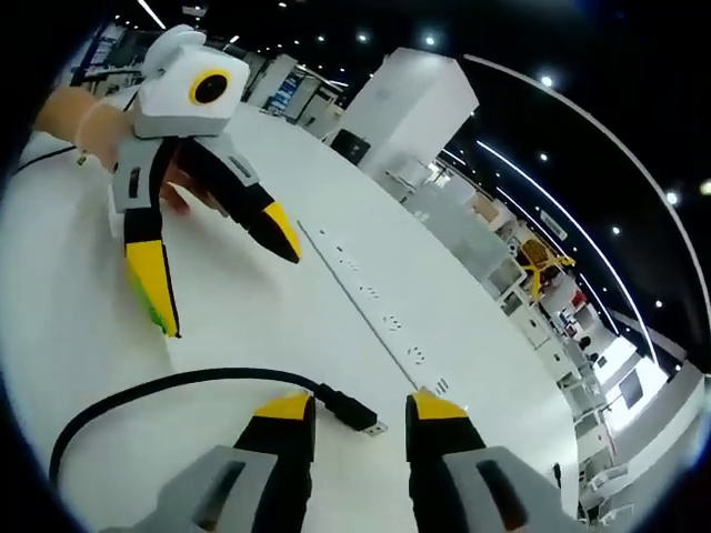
Which one is closer up, the USB plug @ (357, 414) or the socket strip @ (378, 315)?
(A) the USB plug (B) the socket strip
Answer: A
How much is the distance from the socket strip @ (378, 315) to pixel (324, 279)?
(A) 141 mm (B) 66 mm (C) 14 mm (D) 31 mm
Answer: B
hey which is further back, pixel (306, 287) or pixel (424, 344)
(A) pixel (424, 344) (B) pixel (306, 287)
Answer: A
From the camera, how far is pixel (267, 242)?
(A) 79 mm (B) 38 mm (C) 165 mm
Answer: C
From this vantage point, how far off is pixel (398, 479)?
(A) 305 mm (B) 115 mm (C) 187 mm (D) 71 mm
Answer: B
Please tell me the depth of pixel (476, 298) as seen from the camera.
(A) 297 mm (B) 536 mm
Answer: B
What is the distance between the camera and pixel (430, 247)?
(A) 278 mm (B) 603 mm
Answer: B
